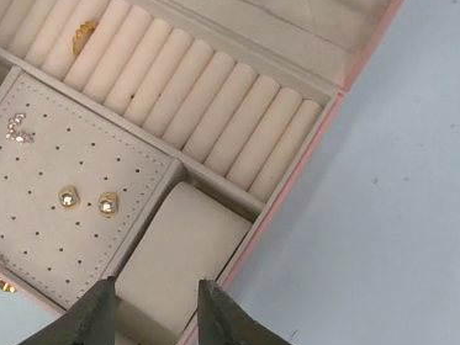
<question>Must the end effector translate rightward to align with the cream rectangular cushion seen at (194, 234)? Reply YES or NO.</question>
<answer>YES</answer>
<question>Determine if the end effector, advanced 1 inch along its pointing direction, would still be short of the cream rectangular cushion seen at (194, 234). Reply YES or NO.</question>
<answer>YES</answer>
